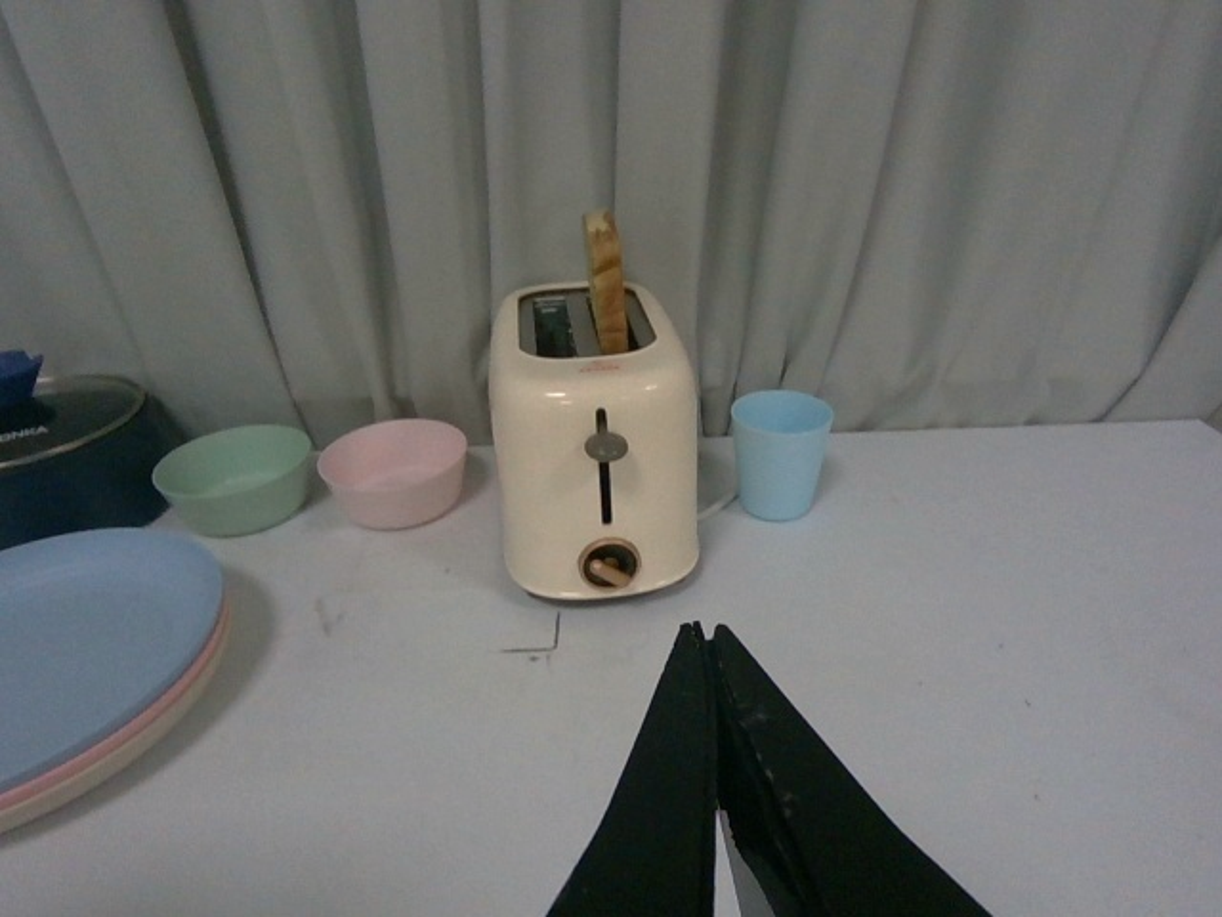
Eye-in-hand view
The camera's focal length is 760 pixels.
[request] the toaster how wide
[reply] 4.9 inches
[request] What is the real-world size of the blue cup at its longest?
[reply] 4.1 inches
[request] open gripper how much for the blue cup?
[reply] 2.5 inches
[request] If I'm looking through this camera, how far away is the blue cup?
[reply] 22.2 inches
